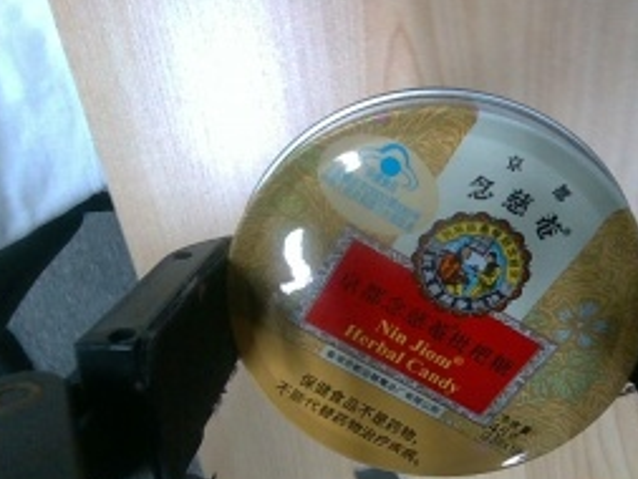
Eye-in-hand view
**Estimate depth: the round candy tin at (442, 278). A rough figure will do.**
Depth: 3 inches.

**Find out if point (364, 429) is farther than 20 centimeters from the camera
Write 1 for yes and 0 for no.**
0

